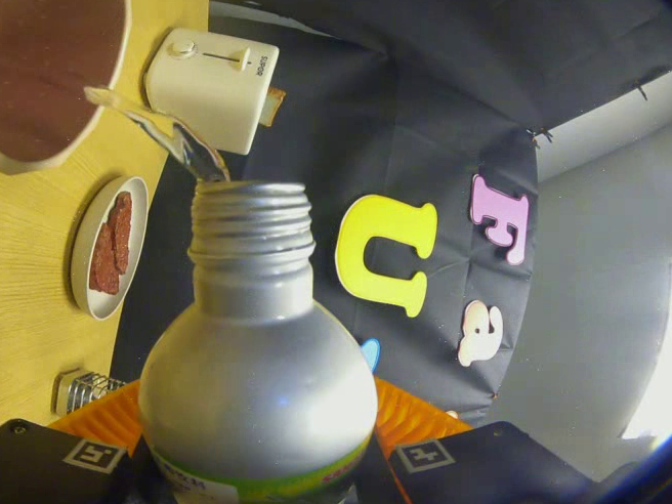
<question>If you measured straight from the white toaster seen at x=212, y=88 to the small ridged metal cap seen at x=89, y=389 with a ruler, what would you get?</question>
<answer>About 445 millimetres, straight-line.</answer>
<question>the small white plate seen at x=110, y=245 further than 800 millimetres from cam</question>
<answer>no</answer>
<question>Estimate the camera's range to the spot at pixel x=471, y=261.</question>
<answer>It's about 1041 millimetres away.</answer>
<question>Verify: the small ridged metal cap seen at x=89, y=389 has smaller depth from the camera than the silver bottle seen at x=256, y=367.</question>
<answer>no</answer>
